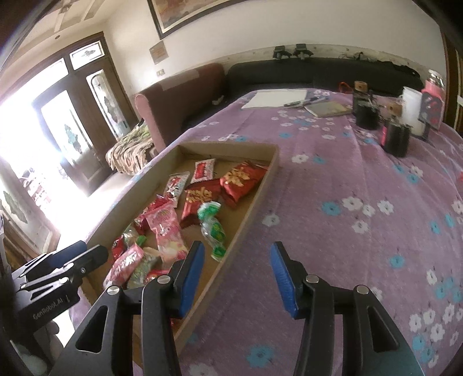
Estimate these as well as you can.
Input: Can u tell how long the red snack packet at (x=237, y=183) is
Output: around 6 cm
Input: Depth-wise, the red snack packet at (x=237, y=183) or the purple flowered cloth at (x=360, y=214): which comes first?
Output: the purple flowered cloth
